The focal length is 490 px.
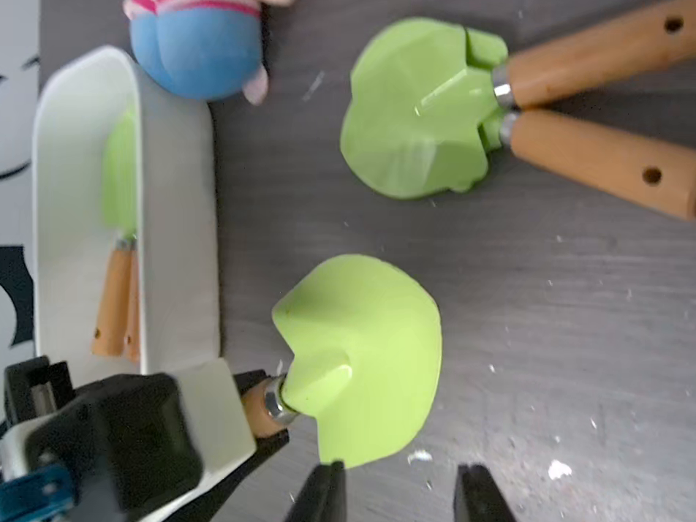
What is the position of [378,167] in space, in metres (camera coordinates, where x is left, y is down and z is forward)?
(-0.018, -0.050, 0.271)

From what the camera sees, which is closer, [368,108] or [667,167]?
[667,167]

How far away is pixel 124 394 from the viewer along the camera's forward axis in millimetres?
138

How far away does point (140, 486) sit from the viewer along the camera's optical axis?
135mm

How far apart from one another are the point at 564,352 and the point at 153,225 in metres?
0.252

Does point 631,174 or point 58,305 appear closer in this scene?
point 631,174

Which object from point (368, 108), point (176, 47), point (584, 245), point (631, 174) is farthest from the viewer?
point (176, 47)

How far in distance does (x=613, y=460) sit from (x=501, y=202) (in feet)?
0.380

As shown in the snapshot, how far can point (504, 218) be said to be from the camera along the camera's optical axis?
23.1 centimetres

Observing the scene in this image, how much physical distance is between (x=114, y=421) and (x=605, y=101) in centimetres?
20.6

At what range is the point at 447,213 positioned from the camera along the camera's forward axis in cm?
25.3

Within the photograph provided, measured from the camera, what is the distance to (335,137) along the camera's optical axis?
0.301m

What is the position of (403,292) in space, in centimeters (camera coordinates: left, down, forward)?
(-2.2, 1.0, 18.3)

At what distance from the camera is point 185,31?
0.291 meters

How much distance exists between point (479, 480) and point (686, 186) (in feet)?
0.406

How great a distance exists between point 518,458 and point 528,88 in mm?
160

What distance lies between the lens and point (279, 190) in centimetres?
33.8

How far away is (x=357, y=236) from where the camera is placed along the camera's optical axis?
295 mm

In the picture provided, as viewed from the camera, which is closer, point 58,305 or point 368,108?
point 368,108

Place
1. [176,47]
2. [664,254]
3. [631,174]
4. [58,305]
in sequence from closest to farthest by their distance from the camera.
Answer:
[631,174] < [664,254] < [176,47] < [58,305]

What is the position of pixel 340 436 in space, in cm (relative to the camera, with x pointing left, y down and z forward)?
(0.1, 6.4, 20.6)

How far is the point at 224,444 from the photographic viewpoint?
14.8 centimetres

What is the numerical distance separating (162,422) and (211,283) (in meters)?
0.242
